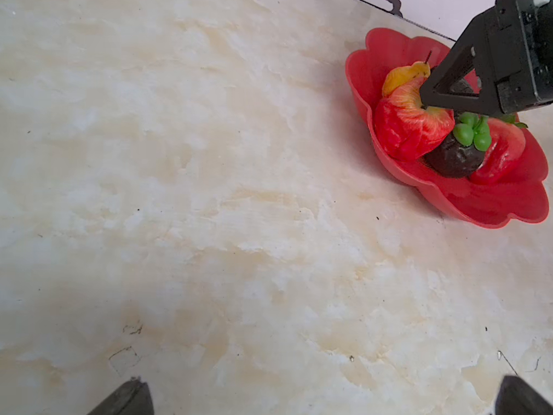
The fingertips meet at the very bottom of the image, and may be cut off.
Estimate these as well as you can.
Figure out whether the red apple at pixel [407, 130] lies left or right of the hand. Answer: right
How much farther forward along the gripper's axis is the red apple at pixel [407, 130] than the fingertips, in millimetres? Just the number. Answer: 259
